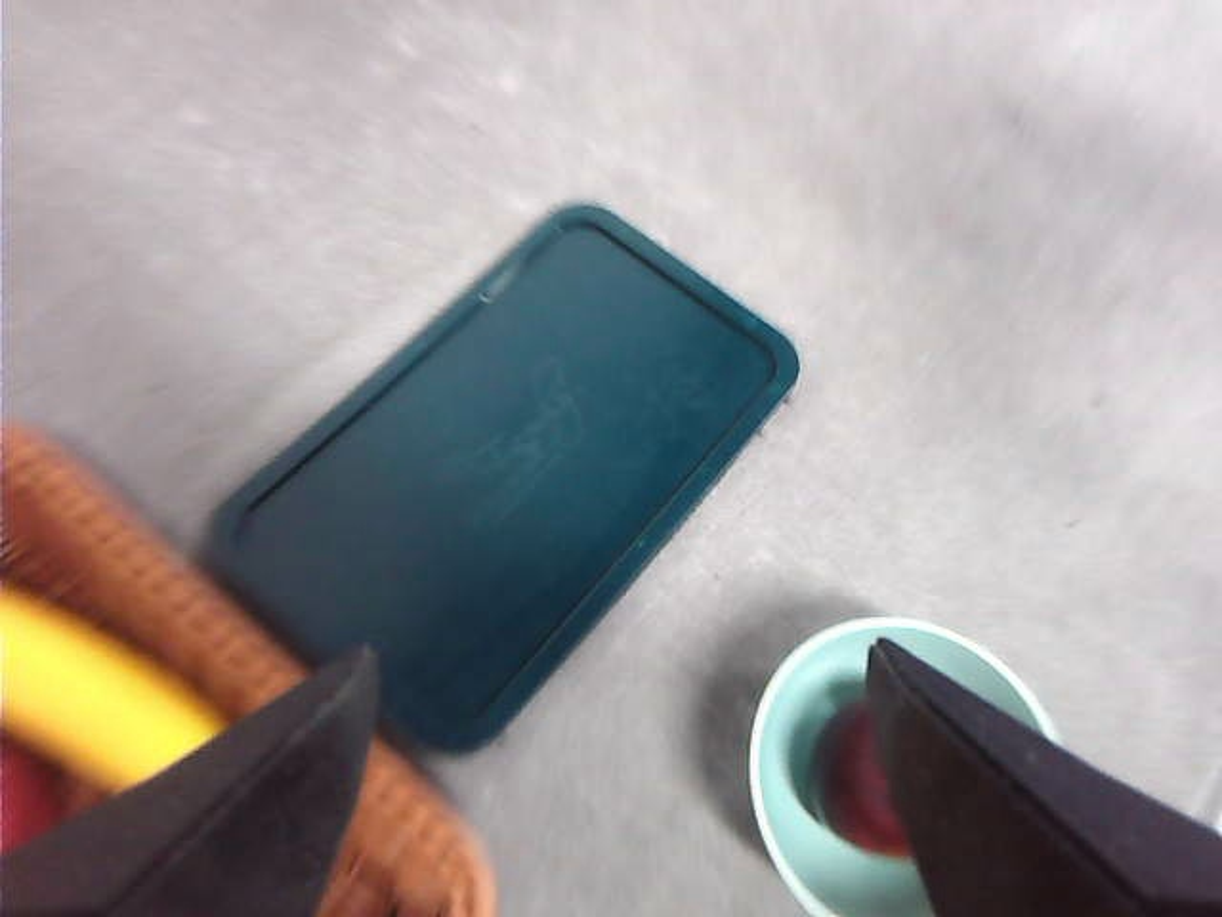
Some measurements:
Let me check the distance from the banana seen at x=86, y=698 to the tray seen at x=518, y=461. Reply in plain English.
The real-world distance between the banana and the tray is approximately 19.6 centimetres.
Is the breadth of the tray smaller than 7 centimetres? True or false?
false
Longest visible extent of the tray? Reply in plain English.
The estimated length of the tray is 26.7 centimetres.
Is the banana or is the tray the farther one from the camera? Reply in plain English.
Of the banana and the tray, the one with the larger depth is the tray.
